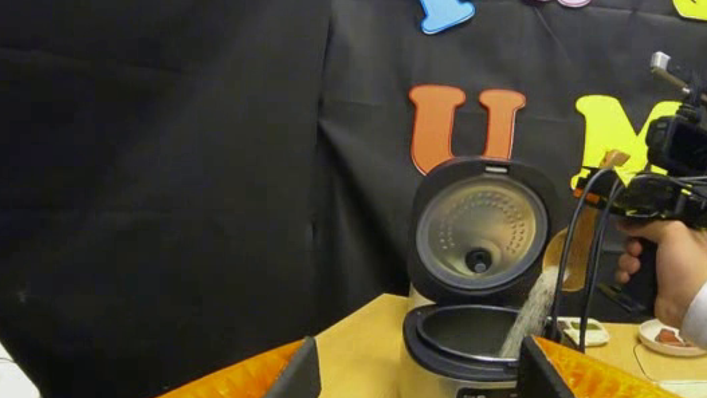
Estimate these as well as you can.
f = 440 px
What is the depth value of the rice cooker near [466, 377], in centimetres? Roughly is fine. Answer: 43 centimetres
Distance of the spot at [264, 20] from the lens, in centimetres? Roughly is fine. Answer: 101 centimetres
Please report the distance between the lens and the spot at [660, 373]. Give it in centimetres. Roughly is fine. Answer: 60 centimetres
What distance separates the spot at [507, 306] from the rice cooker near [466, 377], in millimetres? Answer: 215 millimetres
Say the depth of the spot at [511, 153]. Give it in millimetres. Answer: 1070 millimetres
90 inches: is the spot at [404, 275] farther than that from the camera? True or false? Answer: false
